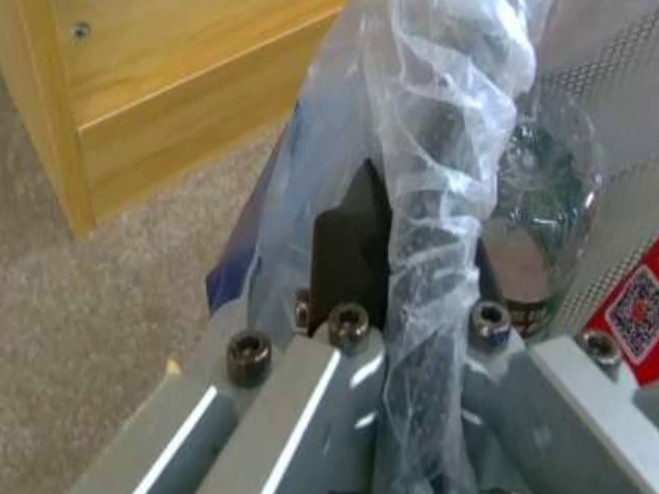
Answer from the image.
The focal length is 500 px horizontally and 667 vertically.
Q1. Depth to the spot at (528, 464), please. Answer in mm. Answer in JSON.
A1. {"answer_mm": 89}

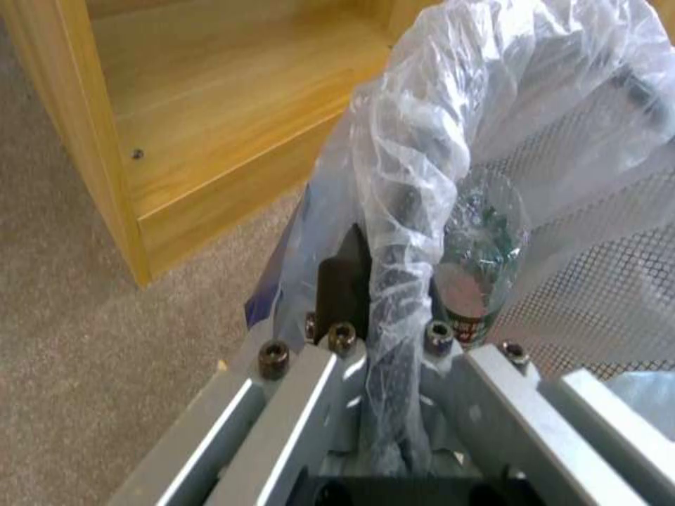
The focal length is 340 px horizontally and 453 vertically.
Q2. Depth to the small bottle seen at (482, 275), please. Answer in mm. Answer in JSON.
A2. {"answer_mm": 199}

